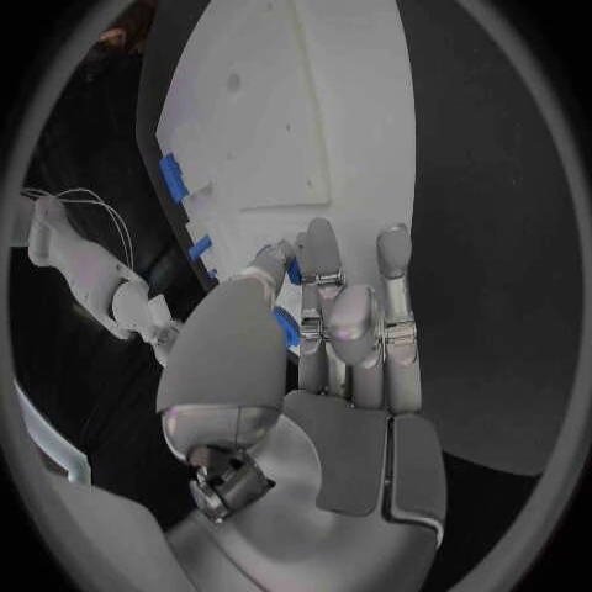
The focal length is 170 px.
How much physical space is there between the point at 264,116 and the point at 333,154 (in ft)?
0.172

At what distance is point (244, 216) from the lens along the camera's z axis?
170 mm

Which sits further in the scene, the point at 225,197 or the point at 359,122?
the point at 225,197

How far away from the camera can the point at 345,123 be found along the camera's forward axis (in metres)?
0.074

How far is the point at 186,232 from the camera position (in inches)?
14.84

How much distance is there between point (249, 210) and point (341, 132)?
110 mm

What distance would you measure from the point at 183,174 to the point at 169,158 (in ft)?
0.102

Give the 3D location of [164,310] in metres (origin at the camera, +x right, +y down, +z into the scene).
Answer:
(-0.268, 0.023, 0.272)

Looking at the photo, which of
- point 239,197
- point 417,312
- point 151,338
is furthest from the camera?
point 151,338

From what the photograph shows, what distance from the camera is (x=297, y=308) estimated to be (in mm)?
211

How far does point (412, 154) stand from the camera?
64mm

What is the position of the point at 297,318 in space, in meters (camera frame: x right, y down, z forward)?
(-0.001, 0.025, 0.224)

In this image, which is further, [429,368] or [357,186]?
[429,368]

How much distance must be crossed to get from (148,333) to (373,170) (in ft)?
1.359

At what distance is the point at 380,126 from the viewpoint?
6.5cm

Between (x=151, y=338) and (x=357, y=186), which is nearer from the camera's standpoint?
(x=357, y=186)

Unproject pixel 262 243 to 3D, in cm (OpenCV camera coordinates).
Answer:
(-3.9, -4.4, 17.2)

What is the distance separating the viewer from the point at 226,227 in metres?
0.207

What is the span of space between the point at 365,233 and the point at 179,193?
256 mm

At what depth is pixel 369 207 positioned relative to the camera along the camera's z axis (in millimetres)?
94

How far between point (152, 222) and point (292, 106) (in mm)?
809

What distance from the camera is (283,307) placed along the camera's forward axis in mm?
235

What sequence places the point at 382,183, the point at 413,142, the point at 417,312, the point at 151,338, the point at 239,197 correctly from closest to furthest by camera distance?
the point at 413,142 → the point at 382,183 → the point at 417,312 → the point at 239,197 → the point at 151,338
